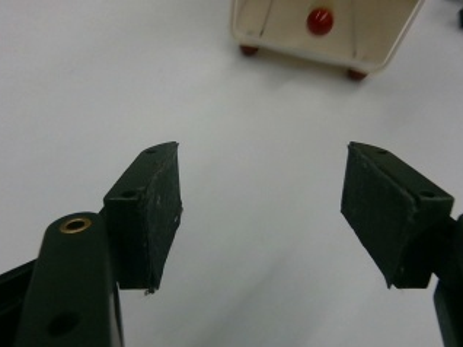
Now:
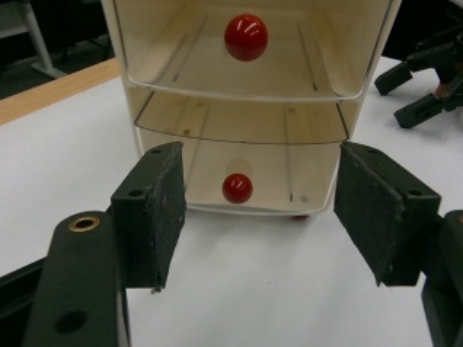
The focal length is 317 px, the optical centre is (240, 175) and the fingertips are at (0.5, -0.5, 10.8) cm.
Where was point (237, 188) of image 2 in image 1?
[320, 20]
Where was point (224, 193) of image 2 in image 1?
[308, 25]
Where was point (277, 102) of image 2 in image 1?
out of view
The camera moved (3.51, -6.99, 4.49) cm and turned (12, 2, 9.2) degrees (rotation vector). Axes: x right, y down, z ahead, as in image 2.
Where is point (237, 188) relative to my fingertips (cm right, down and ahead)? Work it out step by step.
Same point in image 1: (320, 20)
Lens distortion: small
Without the rotation = (320, 20) rotated by (-12, -2, -9.2) degrees = (284, 87)
Shift in y = 87 − 188 = -101 px
Pixels from centre = 87 − 175 = -88 px
Depth = (focal length × move down − pixels from centre × move ahead) ÷ shift = (317 × (-6.99) − (-88) × 4.49) ÷ (-101) = (-2215.83 − (-395.12)) ÷ (-101) = -1820.71 ÷ (-101) = 18.0 cm
Right of the camera = (x − centre x) × depth ÷ focal length = (237 − 240) × 18.0 ÷ 317 = -0.2 cm
Down from the camera = (y − centre y) × depth ÷ focal length = (188 − 175) × 18.0 ÷ 317 = 0.7 cm
Offset = (right, down, depth) − fingertips = (-0.2, 0.7, 18.0) − (0.5, -0.5, 10.8) = (-0.7, 1.2, 7.2) cm
If I closed now, would that point be between the fingertips? no
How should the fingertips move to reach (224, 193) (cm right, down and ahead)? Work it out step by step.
Same point in image 1: (308, 25)
Lens distortion: small
Without the rotation = (308, 25) rotated by (-12, -2, -9.2) degrees = (274, 93)
Shift in y = 93 − 193 = -100 px
Pixels from centre = 93 − 175 = -82 px
Depth = (focal length × move down − pixels from centre × move ahead) ÷ shift = (317 × (-6.99) − (-82) × 4.49) ÷ (-100) = (-2215.83 − (-368.18)) ÷ (-100) = -1847.65 ÷ (-100) = 18.5 cm
Right of the camera = (x − centre x) × depth ÷ focal length = (224 − 240) × 18.5 ÷ 317 = -0.9 cm
Down from the camera = (y − centre y) × depth ÷ focal length = (193 − 175) × 18.5 ÷ 317 = 1.1 cm
Offset = (right, down, depth) − fingertips = (-0.9, 1.1, 18.5) − (0.5, -0.5, 10.8) = (-1.4, 1.6, 7.7) cm
If I closed now, would that point be between the fingertips? no
